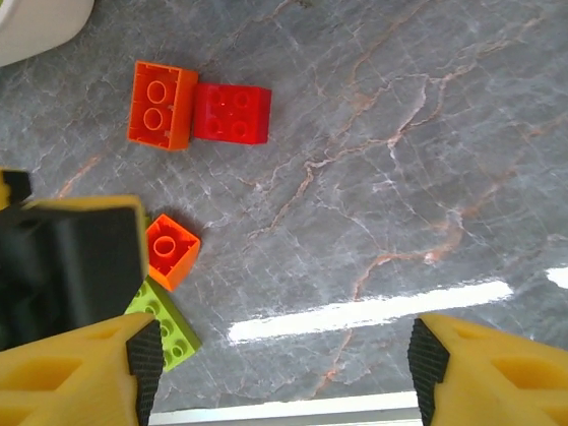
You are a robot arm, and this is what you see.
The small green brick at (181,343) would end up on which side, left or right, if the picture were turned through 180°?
right
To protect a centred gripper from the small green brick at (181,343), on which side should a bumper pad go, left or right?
left
